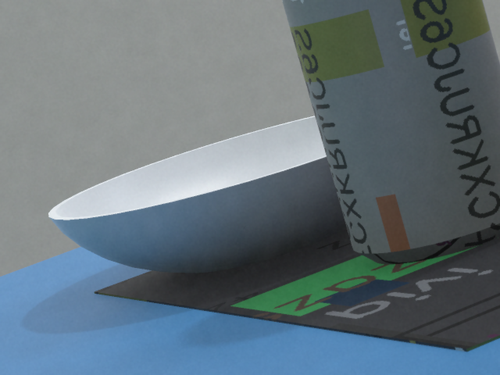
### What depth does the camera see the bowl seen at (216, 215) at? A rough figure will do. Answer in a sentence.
It's 0.67 meters away.

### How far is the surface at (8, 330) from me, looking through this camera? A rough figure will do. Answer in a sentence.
I'd say 0.73 meters.

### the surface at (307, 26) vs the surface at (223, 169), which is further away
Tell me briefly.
The surface at (223, 169).

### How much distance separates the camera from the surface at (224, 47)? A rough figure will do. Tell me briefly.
Around 3.52 meters.

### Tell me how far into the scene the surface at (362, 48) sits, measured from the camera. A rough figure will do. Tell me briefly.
Roughly 0.61 meters.

